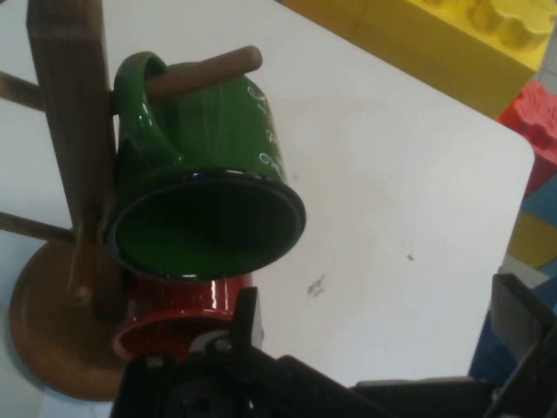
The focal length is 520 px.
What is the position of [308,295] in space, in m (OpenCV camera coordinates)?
(0.027, 0.080, 0.479)

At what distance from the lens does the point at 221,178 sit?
20.5cm

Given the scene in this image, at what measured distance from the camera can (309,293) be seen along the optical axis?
1.574 feet

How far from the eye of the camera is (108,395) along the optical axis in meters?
0.397

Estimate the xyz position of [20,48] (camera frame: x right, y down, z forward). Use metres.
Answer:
(-0.264, -0.163, 0.541)

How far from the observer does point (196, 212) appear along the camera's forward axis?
293 mm

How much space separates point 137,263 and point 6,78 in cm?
9.9

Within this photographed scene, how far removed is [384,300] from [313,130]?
19.9 cm

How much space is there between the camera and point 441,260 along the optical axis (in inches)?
20.72

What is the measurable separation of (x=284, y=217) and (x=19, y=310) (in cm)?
26.1

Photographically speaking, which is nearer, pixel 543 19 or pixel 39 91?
pixel 39 91

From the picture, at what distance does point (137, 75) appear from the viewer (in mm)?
199

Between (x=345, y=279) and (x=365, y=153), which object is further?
(x=365, y=153)

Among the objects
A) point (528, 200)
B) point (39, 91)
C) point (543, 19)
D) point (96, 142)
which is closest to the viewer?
point (39, 91)

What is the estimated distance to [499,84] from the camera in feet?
3.020

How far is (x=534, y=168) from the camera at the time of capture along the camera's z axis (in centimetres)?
103.7

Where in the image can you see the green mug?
[204, 187]

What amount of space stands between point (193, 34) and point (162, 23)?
0.036 meters
